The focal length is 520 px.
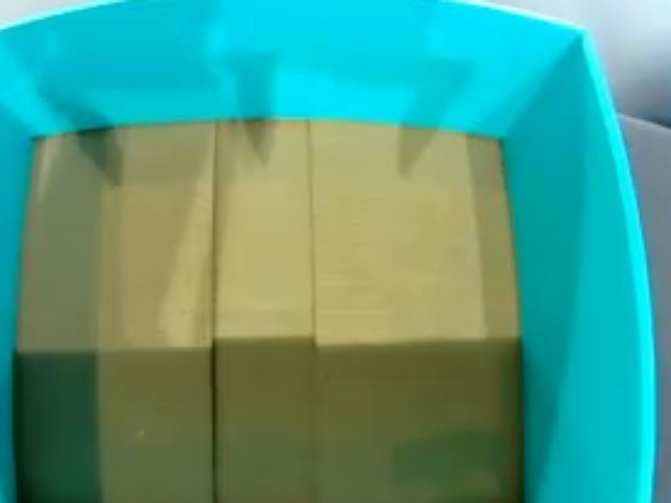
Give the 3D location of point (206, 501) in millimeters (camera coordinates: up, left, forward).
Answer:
(-156, 82, 292)

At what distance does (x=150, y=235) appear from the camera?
33.8 cm

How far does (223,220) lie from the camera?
34.5 cm

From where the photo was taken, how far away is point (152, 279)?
33.0cm

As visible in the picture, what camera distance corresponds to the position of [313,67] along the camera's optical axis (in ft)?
1.04

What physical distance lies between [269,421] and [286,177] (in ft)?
0.54

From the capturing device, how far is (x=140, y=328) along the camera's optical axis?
1.050ft

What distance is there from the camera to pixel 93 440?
0.30 metres

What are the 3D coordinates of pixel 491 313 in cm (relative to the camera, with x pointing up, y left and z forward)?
(-3.9, -10.9, 34.8)

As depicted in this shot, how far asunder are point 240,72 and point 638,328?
0.27 metres

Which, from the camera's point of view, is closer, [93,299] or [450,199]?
[93,299]

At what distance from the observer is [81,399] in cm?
30.3

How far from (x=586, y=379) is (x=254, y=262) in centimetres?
21.8

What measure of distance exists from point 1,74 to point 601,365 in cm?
39.3

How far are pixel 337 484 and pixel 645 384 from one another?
0.20 metres

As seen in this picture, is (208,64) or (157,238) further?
(157,238)

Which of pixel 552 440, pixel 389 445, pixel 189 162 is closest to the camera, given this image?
pixel 552 440

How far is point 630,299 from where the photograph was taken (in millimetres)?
226

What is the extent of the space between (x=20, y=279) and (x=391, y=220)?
0.27 metres

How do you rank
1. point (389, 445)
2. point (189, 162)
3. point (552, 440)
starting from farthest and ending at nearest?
point (189, 162)
point (389, 445)
point (552, 440)

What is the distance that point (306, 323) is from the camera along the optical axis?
0.33 meters

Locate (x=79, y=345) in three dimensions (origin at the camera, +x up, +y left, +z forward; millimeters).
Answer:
(-56, 172, 313)

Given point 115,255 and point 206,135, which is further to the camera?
point 206,135
